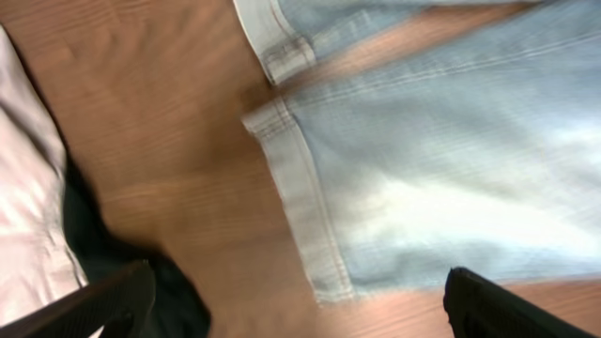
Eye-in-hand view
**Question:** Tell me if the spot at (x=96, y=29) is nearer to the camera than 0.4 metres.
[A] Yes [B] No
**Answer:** A

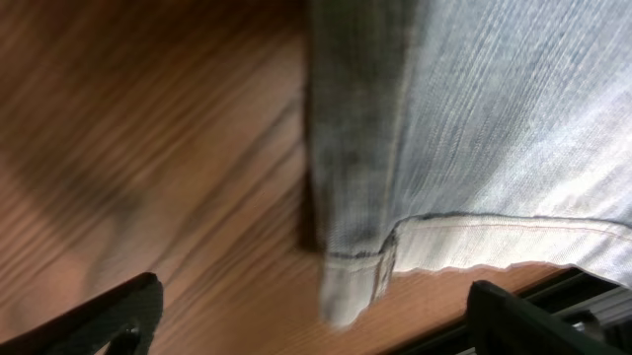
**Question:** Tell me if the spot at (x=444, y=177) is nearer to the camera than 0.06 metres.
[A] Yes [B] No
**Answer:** B

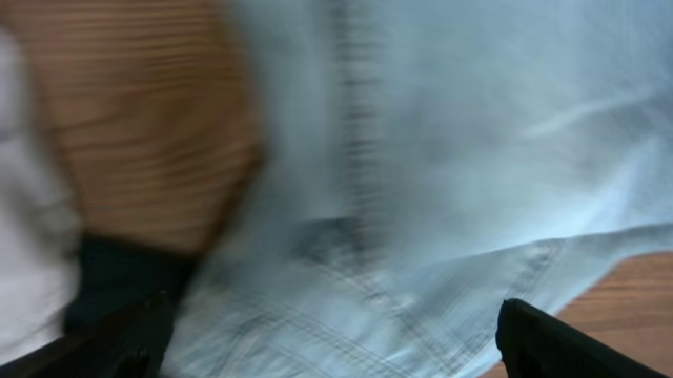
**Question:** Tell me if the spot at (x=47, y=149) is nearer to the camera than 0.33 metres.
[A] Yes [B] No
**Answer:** A

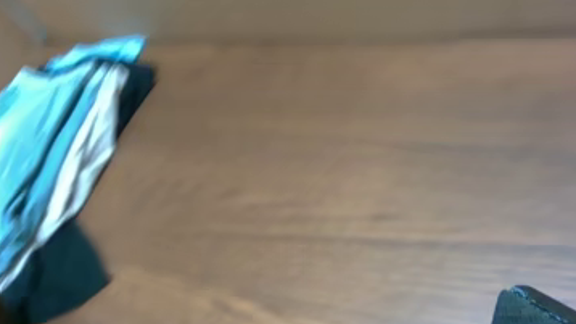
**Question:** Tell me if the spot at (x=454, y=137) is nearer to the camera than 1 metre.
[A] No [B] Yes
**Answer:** B

